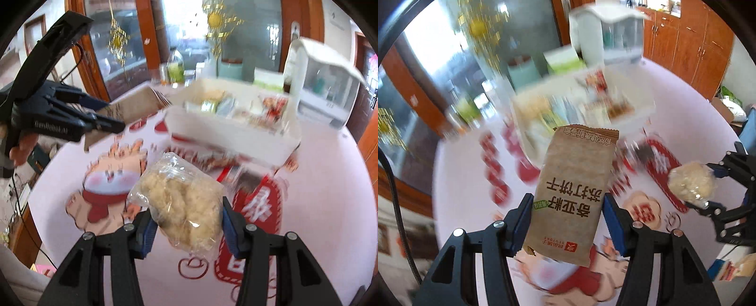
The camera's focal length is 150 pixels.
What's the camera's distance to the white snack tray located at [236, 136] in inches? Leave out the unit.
10
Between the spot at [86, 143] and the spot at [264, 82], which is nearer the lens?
spot at [86, 143]
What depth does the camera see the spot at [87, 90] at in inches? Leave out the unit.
38
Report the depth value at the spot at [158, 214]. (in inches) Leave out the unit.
4
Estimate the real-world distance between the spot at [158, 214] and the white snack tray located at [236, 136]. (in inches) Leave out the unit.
9
